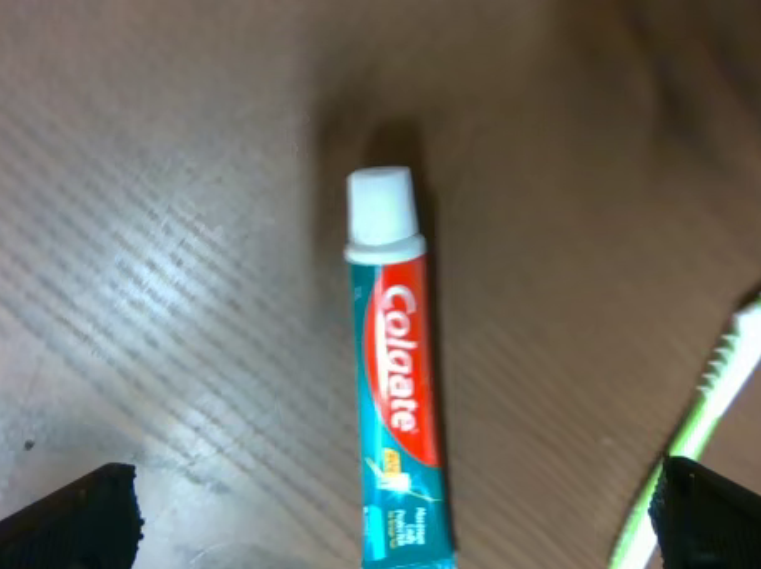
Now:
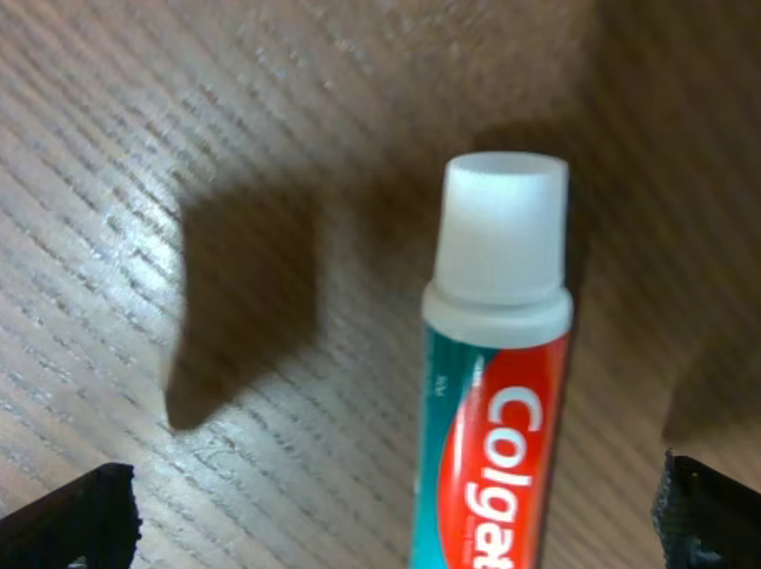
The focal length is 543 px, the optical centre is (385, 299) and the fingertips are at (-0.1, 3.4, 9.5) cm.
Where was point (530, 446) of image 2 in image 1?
[412, 321]
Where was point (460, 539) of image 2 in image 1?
[382, 389]
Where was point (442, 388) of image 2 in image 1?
[360, 293]
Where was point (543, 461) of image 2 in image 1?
[424, 327]
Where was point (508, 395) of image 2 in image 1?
[395, 290]
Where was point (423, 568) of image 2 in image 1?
[365, 418]
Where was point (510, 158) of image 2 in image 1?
[383, 173]
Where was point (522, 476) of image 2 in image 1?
[410, 342]
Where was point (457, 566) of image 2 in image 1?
[383, 409]
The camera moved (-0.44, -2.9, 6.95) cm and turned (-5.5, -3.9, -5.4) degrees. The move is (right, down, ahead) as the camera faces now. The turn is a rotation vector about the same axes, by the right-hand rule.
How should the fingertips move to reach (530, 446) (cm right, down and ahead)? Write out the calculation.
In image 1: (412, 321)
Lens distortion: small
With the camera's turn undone = (412, 321) rotated by (5.5, 3.9, 5.4) degrees = (449, 273)
Parallax in y = 273 - 446 = -173 px
Pixels from centre = 273 - 299 = -26 px
Depth = (focal length * move down - pixels from centre * move ahead) / parallax = (543 * (-2.9) - (-26) * 6.95) / (-173) = (-1574.7 - (-180.7)) / (-173) = -1394 / (-173) = 8.1 cm
Right of the camera = (x - centre x) * depth / focal length = (530 - 385) * 8.1 / 543 = 2.2 cm
Down from the camera = (y - centre y) * depth / focal length = (446 - 299) * 8.1 / 543 = 2.2 cm
Offset = (right, down, depth) - fingertips = (2.2, 2.2, 8.1) - (-0.1, 3.4, 9.5) = (2.3, -1.2, -1.4) cm
Would the fingertips close on that exact spot? maybe
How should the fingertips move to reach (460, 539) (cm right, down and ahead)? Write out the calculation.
In image 1: (382, 389)
Lens distortion: small
With the camera's turn undone = (382, 389) rotated by (5.5, 3.9, 5.4) degrees = (413, 337)
Parallax in y = 337 - 539 = -202 px
Pixels from centre = 337 - 299 = 38 px
Depth = (focal length * move down - pixels from centre * move ahead) / parallax = (543 * (-2.9) - 38 * 6.95) / (-202) = (-1574.7 - 264.1) / (-202) = -1838.8 / (-202) = 9.1 cm
Right of the camera = (x - centre x) * depth / focal length = (460 - 385) * 9.1 / 543 = 1.3 cm
Down from the camera = (y - centre y) * depth / focal length = (539 - 299) * 9.1 / 543 = 4.0 cm
Offset = (right, down, depth) - fingertips = (1.3, 4.0, 9.1) - (-0.1, 3.4, 9.5) = (1.4, 0.6, -0.4) cm
Would the fingertips close on that exact spot? yes
